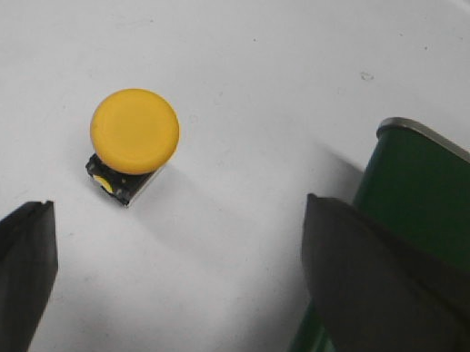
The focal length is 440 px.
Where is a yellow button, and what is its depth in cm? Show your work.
Position in the image: (135, 124)
Endpoints: (91, 131), (178, 131)
Apparent size = 178 - 91 = 87 px
Physical size ~ 3.8 cm
Distance = focal length * physical size / apparent size = 440 * 3.8 / 87 = 19.2 cm
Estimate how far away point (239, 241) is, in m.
0.257
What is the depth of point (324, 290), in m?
0.106
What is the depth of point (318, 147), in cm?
28.7
